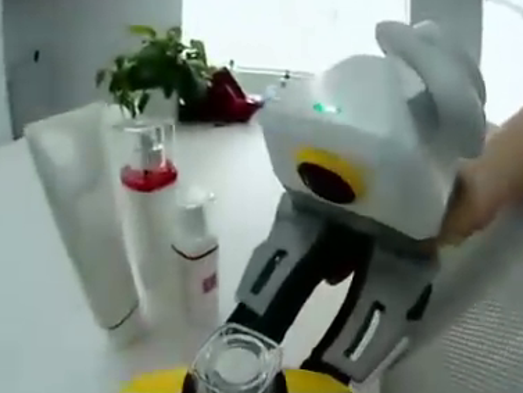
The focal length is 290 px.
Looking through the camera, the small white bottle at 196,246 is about 20 centimeters away.
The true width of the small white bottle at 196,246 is 3 centimeters.
